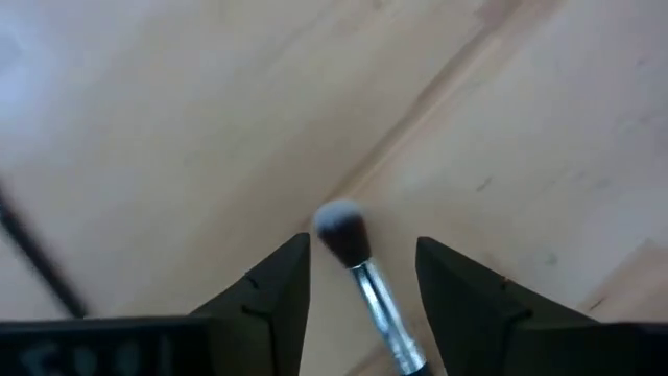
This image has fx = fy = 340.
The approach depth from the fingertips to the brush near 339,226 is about 0.9 inches.
